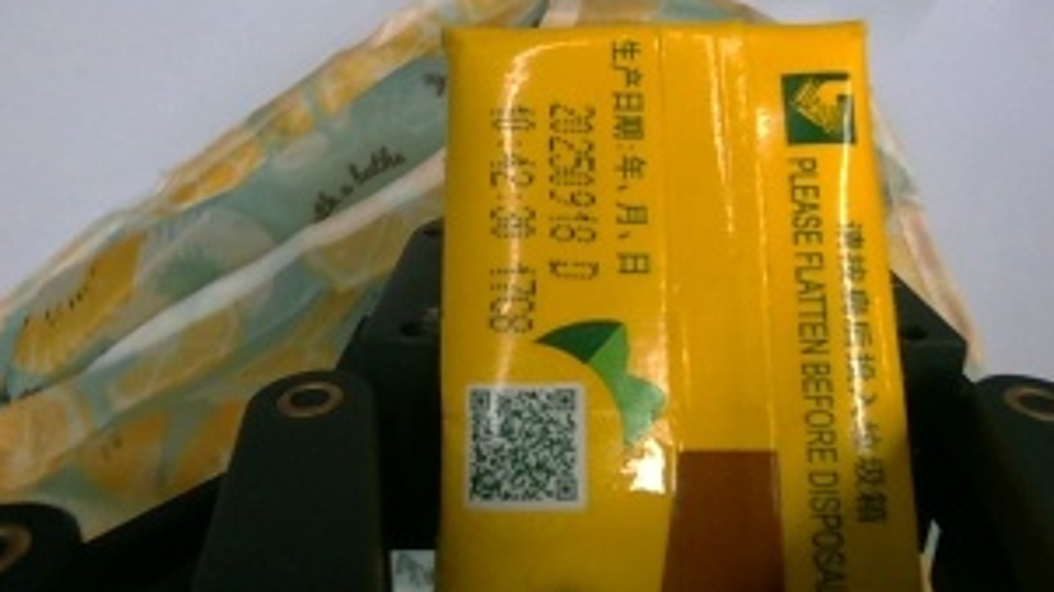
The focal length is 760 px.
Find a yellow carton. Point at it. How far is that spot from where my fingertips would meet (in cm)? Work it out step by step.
Where the fingertips would meet: at (625, 274), depth ~ 11.4 cm
Yellow carton: at (677, 460), depth ~ 6.9 cm
Forward = object depth - fingertip depth = 6.9 - 11.4 = -4.5 cm
Right of the fingertips ~ 0.1 cm
Down from the fingertips ~ 1.4 cm
Total distance = sqrt(forward**2 + right**2 + down**2) = sqrt((-4.5)**2 + 0.1**2 + 1.4**2) = 4.7 cm
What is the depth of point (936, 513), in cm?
7.6
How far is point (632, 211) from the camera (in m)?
0.07
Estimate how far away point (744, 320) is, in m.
0.07
